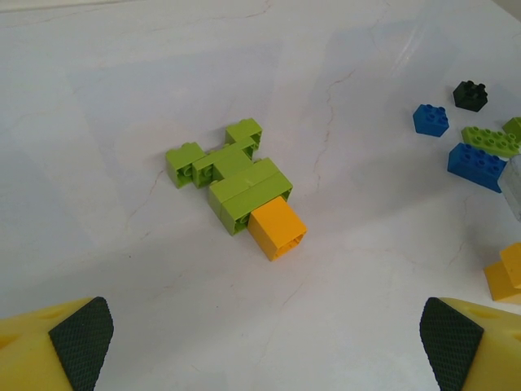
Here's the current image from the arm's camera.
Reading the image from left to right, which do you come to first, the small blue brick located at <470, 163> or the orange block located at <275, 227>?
The orange block.

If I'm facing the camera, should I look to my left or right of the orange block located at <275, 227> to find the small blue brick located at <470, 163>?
Left.

